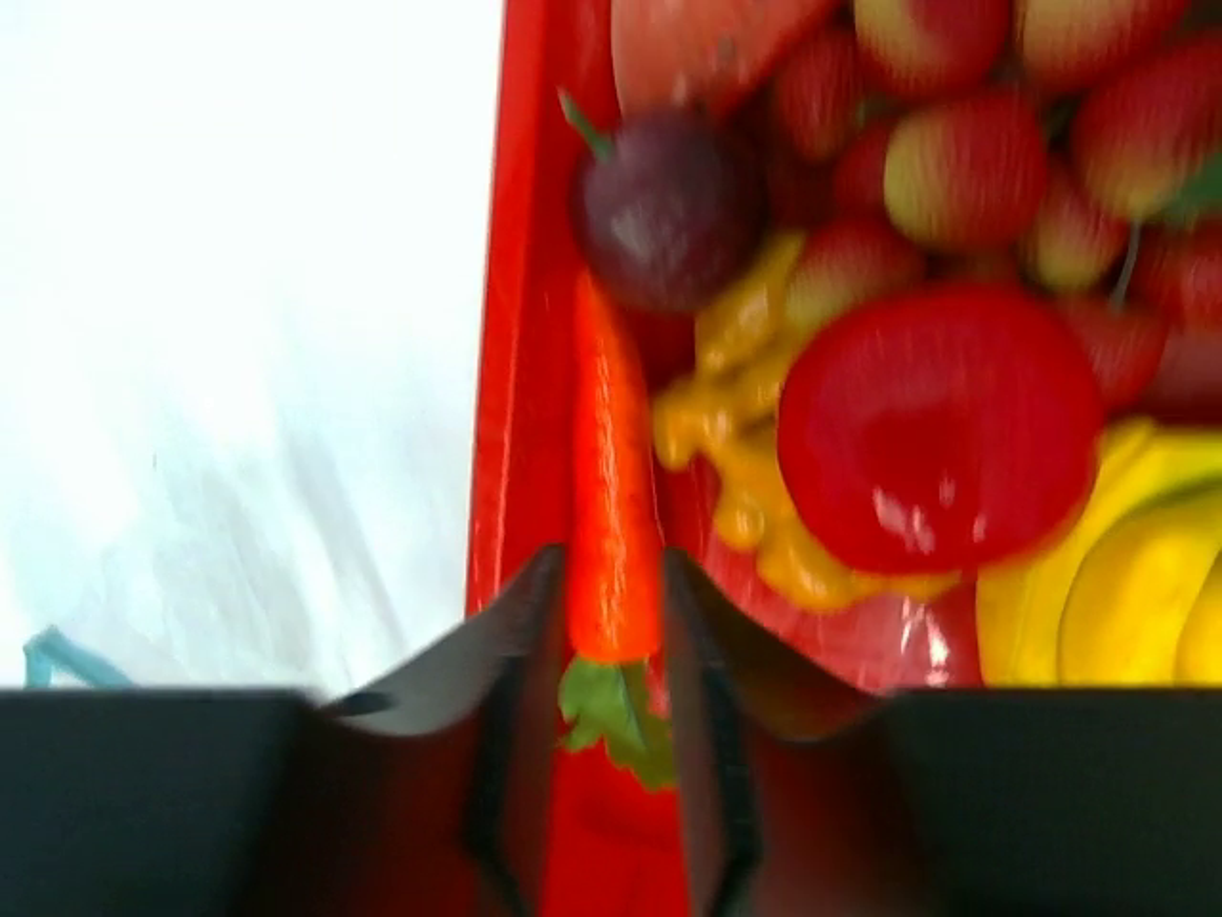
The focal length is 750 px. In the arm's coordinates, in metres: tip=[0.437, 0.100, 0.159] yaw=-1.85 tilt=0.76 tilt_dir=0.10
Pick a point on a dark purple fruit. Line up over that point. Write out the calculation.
Dark purple fruit: at (669, 205)
Going straight down, the gripper lands at: (727, 463)
Gap right in the picture ≈ -0.006 m
Gap up in the picture ≈ 0.078 m
Picture right, in the arm's axes = (cos(yaw), sin(yaw)) = (cos(-1.85), sin(-1.85)) = (-0.276, -0.961)
Picture up, in the arm's axes = (-sin(yaw), cos(yaw)) = (0.961, -0.276)
Move = gap right · picture right + gap up · picture up = -0.006 · (-0.276, -0.961) + 0.078 · (0.961, -0.276) = (0.077, -0.016) m
Goal = tip + move = (0.437, 0.100) + (0.077, -0.016) = (0.514, 0.084) m
Length of the move = √(0.077² + (-0.016)²) = 0.079 m
Lined up to begin with (within 0.02 m)? 0.079 ≥ 0.02, so no
